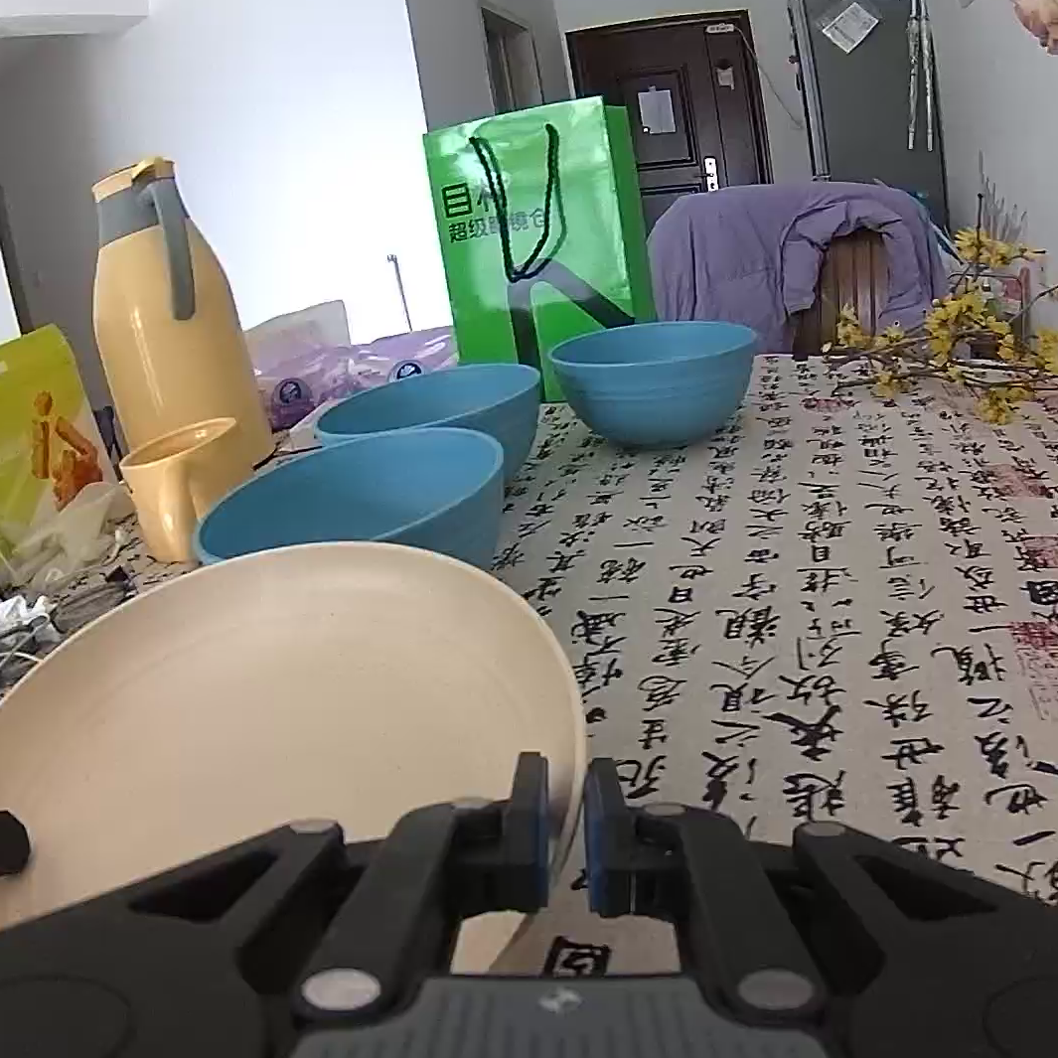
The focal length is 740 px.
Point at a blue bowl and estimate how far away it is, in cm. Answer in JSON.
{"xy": [657, 381], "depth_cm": 45.0}
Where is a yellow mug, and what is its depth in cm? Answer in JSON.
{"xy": [193, 467], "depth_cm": 44.7}
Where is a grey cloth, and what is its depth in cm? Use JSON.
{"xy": [739, 251], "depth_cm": 114.1}
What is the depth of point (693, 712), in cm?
27.0
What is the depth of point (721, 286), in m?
1.161
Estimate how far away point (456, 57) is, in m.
2.606
